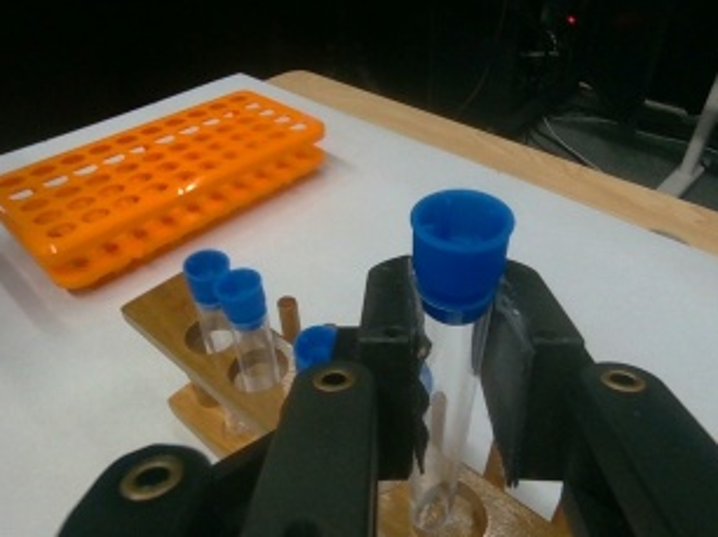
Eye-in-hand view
Which image direction, right or left, takes a centred tool away from the orange rack at (111, 200)?
A. left B. right
B
Is the horizontal gap from the orange rack at (111, 200) to the right edge bigger than half the image width?
A. yes B. no
A
